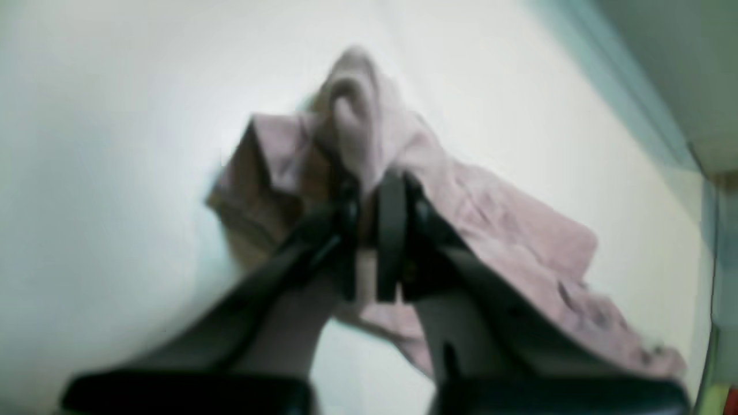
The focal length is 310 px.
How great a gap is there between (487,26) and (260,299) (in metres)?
0.34

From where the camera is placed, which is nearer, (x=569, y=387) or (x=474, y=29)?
(x=569, y=387)

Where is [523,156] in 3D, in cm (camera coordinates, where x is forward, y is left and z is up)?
(30.6, -14.5, 5.3)

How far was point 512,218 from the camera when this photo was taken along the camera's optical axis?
0.874ft

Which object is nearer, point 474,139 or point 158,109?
point 158,109

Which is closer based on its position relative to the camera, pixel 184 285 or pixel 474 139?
pixel 184 285

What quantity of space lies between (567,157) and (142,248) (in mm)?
386

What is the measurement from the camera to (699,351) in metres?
0.47

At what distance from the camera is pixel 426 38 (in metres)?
0.27

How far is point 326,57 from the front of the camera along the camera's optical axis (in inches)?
8.64

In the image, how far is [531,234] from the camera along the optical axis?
277 mm

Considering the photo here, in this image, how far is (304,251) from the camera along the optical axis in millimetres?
80

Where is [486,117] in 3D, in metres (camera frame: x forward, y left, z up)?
(0.288, -0.102, 0.086)

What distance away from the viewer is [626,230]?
1.281ft

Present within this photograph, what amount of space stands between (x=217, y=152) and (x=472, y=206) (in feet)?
0.59

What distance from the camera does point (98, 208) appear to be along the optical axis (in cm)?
14.9

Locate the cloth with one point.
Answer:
[369,143]

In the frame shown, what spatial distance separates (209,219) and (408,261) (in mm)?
124
